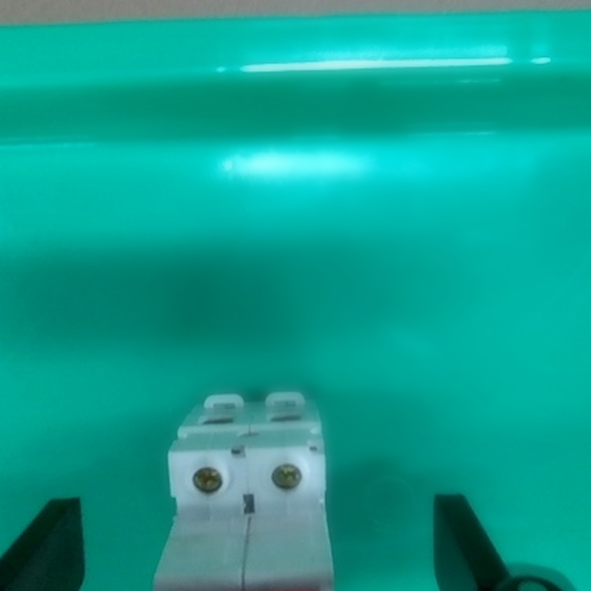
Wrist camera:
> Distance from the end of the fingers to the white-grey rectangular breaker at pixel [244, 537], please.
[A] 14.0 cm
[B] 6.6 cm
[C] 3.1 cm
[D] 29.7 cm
[C] 3.1 cm
